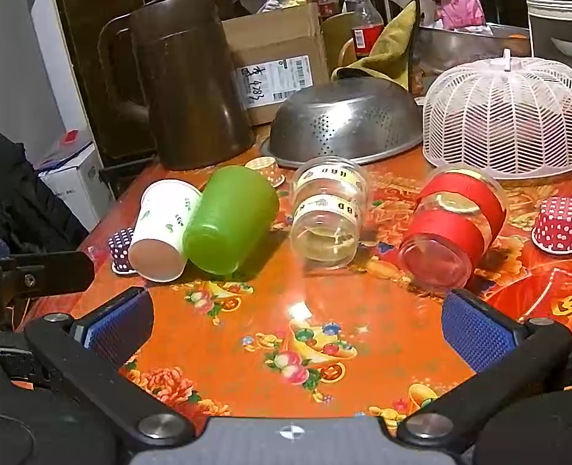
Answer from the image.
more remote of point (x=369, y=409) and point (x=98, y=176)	point (x=98, y=176)
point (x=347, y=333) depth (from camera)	0.302 m
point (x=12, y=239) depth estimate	1.010 m
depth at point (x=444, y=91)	0.458 m
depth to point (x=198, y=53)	0.593 m
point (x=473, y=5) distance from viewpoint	0.620 m
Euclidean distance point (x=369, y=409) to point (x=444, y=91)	0.355 m
